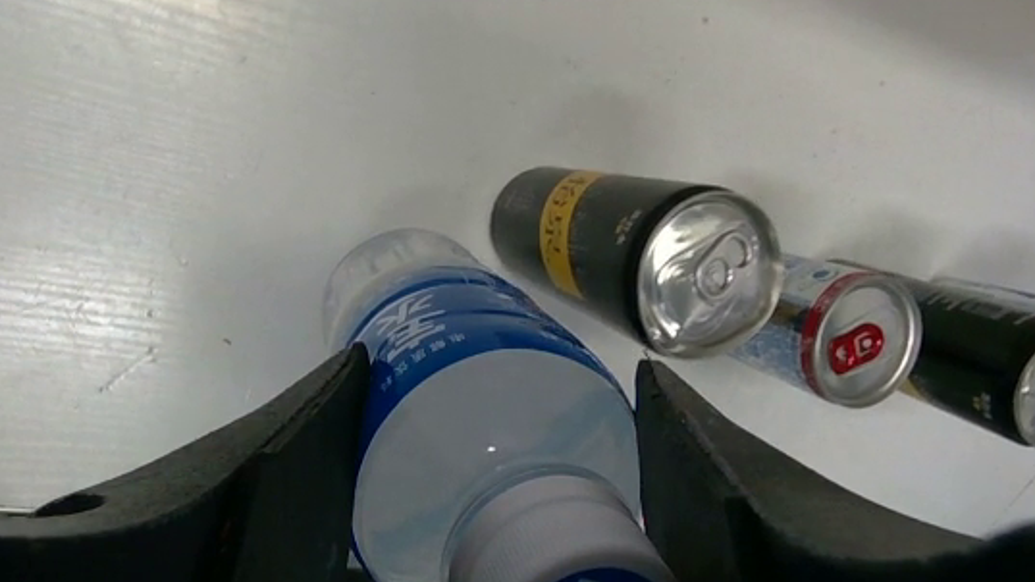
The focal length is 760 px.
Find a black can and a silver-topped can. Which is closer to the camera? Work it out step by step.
Black can: at (675, 261), depth ≈ 23.3 cm
Silver-topped can: at (841, 336), depth ≈ 28.1 cm
Depths: 23.3 < 28.1
Answer: black can
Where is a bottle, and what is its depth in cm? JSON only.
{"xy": [494, 521], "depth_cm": 11.3}
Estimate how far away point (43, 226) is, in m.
0.296
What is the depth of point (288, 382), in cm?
34.1
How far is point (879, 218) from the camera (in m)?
0.449
